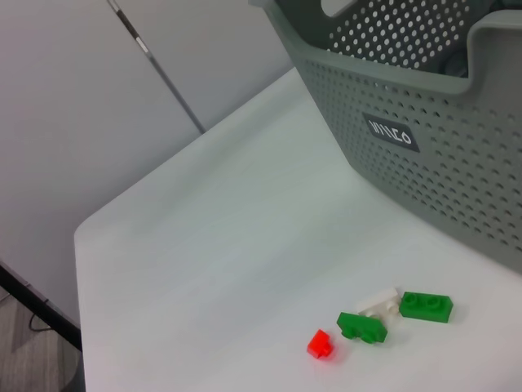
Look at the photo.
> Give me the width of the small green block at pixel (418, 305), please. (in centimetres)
1.7 cm.
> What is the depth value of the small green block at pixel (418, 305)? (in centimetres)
33.7 cm.
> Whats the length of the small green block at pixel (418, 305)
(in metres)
0.033 m.
